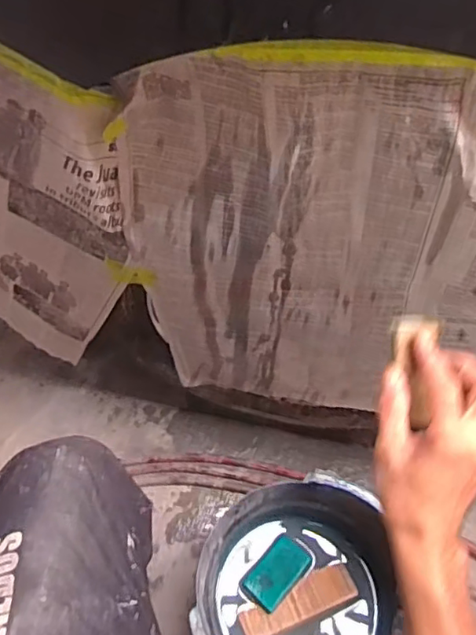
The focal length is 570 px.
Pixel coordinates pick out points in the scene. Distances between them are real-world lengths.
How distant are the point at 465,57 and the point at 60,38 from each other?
0.287 m

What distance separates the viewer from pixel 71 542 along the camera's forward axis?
61.2 centimetres

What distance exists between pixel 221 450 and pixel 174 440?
0.083 metres

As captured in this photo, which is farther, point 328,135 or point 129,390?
point 129,390

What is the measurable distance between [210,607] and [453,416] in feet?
1.447

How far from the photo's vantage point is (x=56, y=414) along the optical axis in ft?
3.281

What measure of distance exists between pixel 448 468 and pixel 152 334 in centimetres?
47.8

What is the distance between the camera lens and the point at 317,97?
42.3 cm

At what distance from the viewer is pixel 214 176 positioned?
52.4 centimetres

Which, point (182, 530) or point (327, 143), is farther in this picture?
point (182, 530)

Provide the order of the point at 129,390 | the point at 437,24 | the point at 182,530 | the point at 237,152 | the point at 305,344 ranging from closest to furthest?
the point at 437,24 → the point at 237,152 → the point at 305,344 → the point at 182,530 → the point at 129,390

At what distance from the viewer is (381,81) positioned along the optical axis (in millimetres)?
403

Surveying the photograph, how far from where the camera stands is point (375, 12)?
358mm

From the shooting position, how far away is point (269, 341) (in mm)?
756

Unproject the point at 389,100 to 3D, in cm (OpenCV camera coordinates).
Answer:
(11.1, -15.7, 41.2)

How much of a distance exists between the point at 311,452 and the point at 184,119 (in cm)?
66.9

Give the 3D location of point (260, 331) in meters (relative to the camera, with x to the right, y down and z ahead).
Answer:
(0.029, 0.018, 0.737)

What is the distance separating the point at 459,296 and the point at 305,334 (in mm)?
186

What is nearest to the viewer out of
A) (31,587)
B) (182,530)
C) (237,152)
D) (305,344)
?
(237,152)

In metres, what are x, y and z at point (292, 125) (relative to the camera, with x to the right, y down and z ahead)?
(0.042, -0.149, 0.441)

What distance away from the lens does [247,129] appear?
475 mm

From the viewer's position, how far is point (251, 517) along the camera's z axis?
2.475 feet

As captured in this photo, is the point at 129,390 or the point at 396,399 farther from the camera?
the point at 129,390
